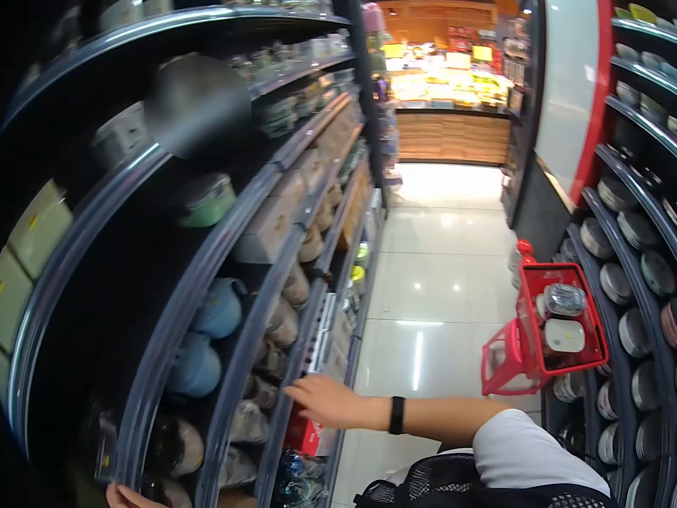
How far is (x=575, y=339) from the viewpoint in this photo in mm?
661

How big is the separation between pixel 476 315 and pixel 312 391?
172.5cm

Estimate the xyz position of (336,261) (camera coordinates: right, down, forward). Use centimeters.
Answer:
(-1.0, 4.3, 143.1)

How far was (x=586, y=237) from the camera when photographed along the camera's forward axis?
86.0 centimetres

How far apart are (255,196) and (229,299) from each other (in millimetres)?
269

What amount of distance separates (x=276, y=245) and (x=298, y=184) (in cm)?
28.6

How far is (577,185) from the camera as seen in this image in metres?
0.906

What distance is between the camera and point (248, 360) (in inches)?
23.91

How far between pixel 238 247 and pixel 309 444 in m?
0.916

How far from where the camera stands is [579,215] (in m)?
0.950

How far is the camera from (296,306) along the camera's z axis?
98.9cm

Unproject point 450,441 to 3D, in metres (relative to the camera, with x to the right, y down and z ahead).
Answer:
(0.187, 0.333, 0.340)

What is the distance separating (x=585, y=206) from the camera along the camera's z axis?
0.879m

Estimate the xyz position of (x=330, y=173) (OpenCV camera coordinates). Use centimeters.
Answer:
(-4.1, -37.6, 118.0)

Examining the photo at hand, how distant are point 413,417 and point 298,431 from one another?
867 mm

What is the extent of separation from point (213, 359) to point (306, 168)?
76.2 centimetres

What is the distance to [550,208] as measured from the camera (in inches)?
49.31

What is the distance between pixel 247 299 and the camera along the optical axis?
0.701m
